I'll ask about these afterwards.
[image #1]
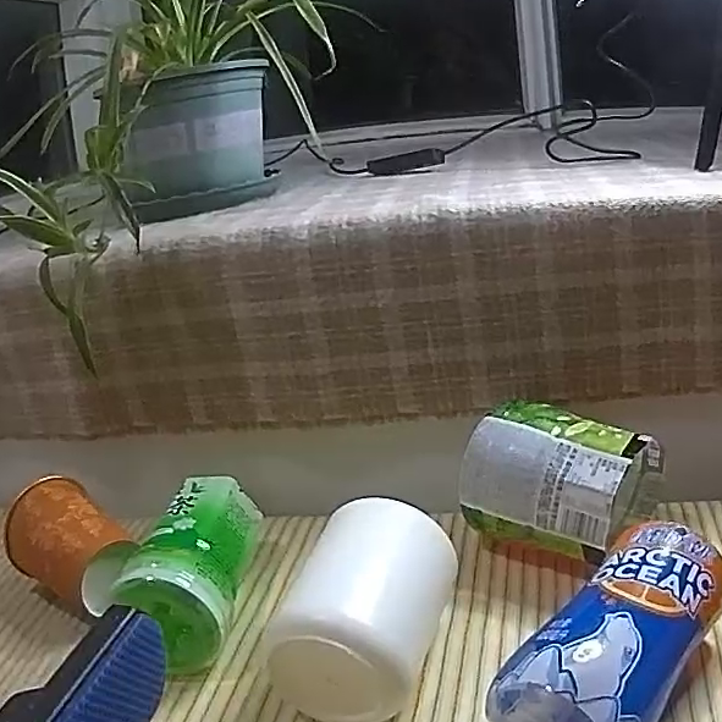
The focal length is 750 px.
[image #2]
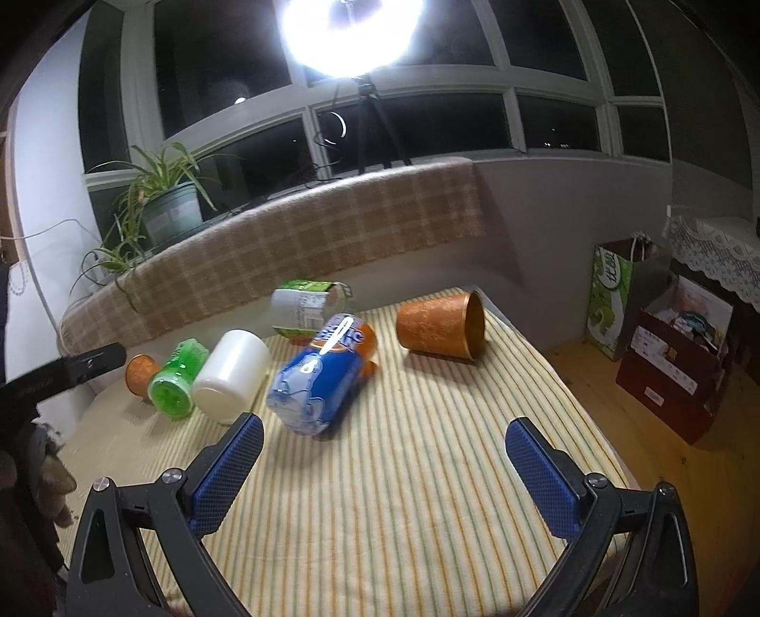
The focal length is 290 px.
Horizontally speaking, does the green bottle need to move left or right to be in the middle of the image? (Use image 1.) right
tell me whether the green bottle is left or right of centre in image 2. left
